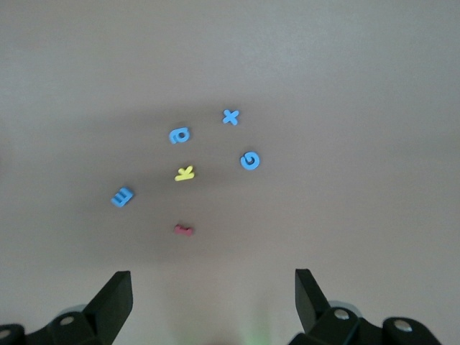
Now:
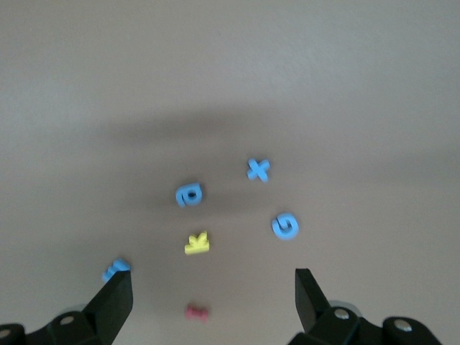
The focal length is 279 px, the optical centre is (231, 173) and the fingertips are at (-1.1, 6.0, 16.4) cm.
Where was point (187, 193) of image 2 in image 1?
[178, 133]
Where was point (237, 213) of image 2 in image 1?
[215, 149]
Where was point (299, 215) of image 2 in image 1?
[260, 153]
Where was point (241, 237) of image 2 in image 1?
[217, 168]
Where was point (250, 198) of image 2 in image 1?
[224, 138]
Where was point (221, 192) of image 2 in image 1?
[203, 133]
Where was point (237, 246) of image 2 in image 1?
[214, 175]
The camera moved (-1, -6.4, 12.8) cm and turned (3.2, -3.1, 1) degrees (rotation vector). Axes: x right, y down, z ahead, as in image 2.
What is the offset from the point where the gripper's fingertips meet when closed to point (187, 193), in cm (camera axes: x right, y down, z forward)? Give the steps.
Match in image 1: (178, 133)
Lens distortion: small
Corrected for the turn = (178, 133) rotated by (-3.2, 3.1, -1) degrees = (193, 150)
Shift in y = 150 - 193 = -43 px
Pixels from centre = 150 - 173 = -23 px
Depth = (focal length * move down - pixels from centre * move ahead) / shift = (279 * (-6.4) - (-23) * 12.8) / (-43) = (-1785.6 - (-294.4)) / (-43) = -1491.2 / (-43) = 34.7 cm
Right of the camera = (x - centre x) * depth / focal length = (187 - 231) * 34.7 / 279 = -5.5 cm
Down from the camera = (y - centre y) * depth / focal length = (193 - 173) * 34.7 / 279 = 2.5 cm
Offset = (right, down, depth) - fingertips = (-5.5, 2.5, 34.7) - (-1.1, 6.0, 16.4) = (-4.4, -3.5, 18.3) cm
If I closed now, would that point be between the fingertips? no
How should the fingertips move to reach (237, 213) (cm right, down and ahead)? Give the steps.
Match in image 1: (215, 149)
Lens distortion: small
Corrected for the turn = (215, 149) rotated by (-3.2, 3.1, -1) degrees = (230, 165)
Shift in y = 165 - 213 = -48 px
Pixels from centre = 165 - 173 = -8 px
Depth = (focal length * move down - pixels from centre * move ahead) / shift = (279 * (-6.4) - (-8) * 12.8) / (-48) = (-1785.6 - (-102.4)) / (-48) = -1683.2 / (-48) = 35.1 cm
Right of the camera = (x - centre x) * depth / focal length = (237 - 231) * 35.1 / 279 = 0.8 cm
Down from the camera = (y - centre y) * depth / focal length = (213 - 173) * 35.1 / 279 = 5.0 cm
Offset = (right, down, depth) - fingertips = (0.8, 5.0, 35.1) - (-1.1, 6.0, 16.4) = (1.9, -1.0, 18.7) cm
If I closed now, would that point be between the fingertips? no
